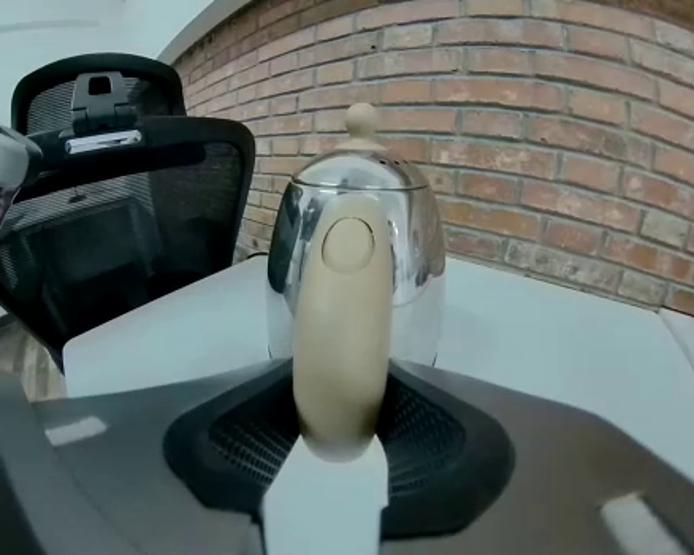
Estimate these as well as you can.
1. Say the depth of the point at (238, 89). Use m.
0.635 meters
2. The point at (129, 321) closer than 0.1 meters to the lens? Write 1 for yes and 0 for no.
0
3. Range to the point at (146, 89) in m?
0.242 meters
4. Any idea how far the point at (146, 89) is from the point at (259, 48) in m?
0.505 meters
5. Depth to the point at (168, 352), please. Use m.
0.251 meters
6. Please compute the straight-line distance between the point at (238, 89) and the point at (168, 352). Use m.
0.844 meters
